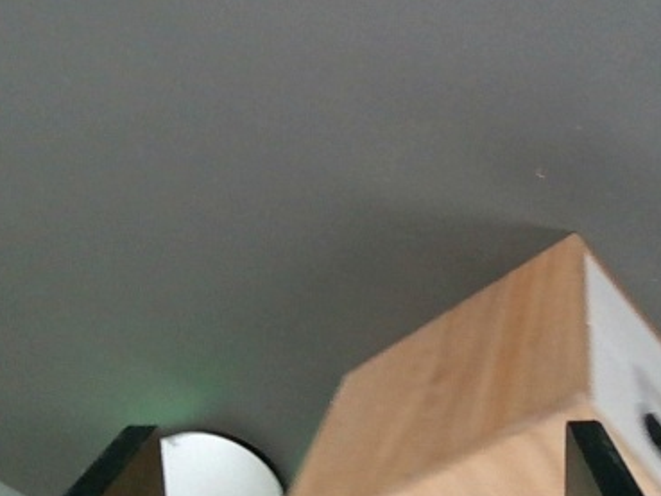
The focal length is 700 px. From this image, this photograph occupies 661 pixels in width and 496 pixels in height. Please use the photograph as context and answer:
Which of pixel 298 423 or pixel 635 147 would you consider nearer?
pixel 635 147

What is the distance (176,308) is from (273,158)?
0.193 metres

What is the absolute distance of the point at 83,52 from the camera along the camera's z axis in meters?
0.588

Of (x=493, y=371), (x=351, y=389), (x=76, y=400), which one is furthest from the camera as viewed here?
(x=76, y=400)

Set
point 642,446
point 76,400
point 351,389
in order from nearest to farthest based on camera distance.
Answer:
1. point 642,446
2. point 351,389
3. point 76,400

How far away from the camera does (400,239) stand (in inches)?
22.69

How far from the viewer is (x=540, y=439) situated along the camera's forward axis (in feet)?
1.193

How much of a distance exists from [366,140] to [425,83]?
0.067 metres

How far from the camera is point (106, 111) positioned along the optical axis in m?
0.607

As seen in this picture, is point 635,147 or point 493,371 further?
point 635,147

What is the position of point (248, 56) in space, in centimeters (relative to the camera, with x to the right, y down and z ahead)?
(-6.4, -15.0, 54.5)

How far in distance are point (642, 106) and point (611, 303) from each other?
145mm

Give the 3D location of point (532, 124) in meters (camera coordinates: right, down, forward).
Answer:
(0.151, -0.092, 0.500)

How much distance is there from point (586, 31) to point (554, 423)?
271mm

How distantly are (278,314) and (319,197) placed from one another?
128 mm

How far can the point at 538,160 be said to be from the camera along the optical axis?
0.511 m

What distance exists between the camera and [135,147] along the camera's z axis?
0.615m

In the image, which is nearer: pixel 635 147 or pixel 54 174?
pixel 635 147

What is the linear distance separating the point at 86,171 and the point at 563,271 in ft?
1.383

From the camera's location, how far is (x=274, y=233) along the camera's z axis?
2.006 feet

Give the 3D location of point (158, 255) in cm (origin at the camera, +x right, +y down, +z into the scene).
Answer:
(-15.6, 0.6, 66.0)

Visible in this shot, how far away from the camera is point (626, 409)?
0.387 m

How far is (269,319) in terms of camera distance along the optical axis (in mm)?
655
